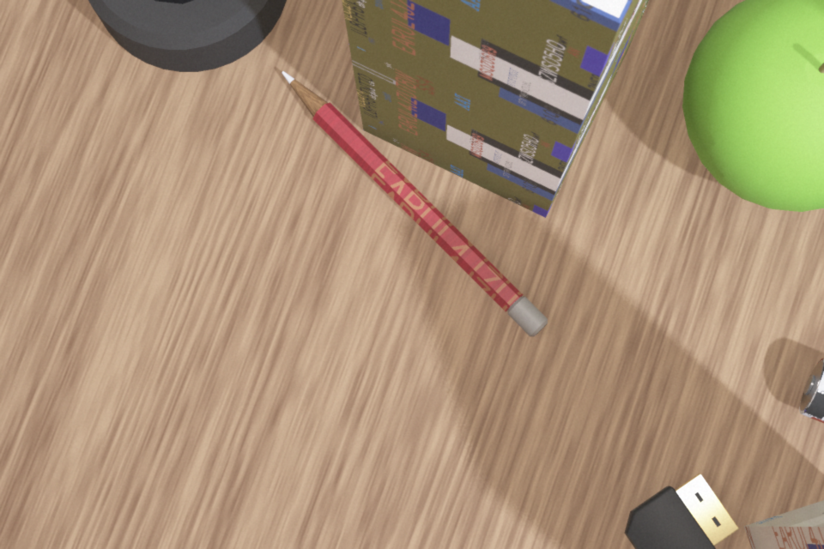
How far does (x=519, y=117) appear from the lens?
450mm

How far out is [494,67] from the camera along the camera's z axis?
1.361ft

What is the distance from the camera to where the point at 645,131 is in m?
0.563

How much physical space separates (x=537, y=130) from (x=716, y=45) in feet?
0.305

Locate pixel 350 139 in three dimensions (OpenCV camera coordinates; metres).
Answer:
(-0.022, -0.048, 0.555)

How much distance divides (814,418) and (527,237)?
11.8 centimetres

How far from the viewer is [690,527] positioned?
530mm

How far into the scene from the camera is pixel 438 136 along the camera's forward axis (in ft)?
1.701

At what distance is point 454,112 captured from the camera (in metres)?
0.479

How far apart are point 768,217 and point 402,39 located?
0.613 ft

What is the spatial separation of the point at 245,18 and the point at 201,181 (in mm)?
63

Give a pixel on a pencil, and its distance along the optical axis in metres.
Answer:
(421, 210), 0.551 metres

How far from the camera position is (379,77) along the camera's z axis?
0.482m

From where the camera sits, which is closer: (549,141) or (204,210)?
(549,141)

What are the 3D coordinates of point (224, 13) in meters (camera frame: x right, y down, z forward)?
(-0.065, -0.090, 0.535)

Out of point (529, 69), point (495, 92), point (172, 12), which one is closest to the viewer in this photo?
point (529, 69)

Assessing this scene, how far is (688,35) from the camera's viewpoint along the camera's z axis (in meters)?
0.568

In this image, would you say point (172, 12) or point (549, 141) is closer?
point (549, 141)
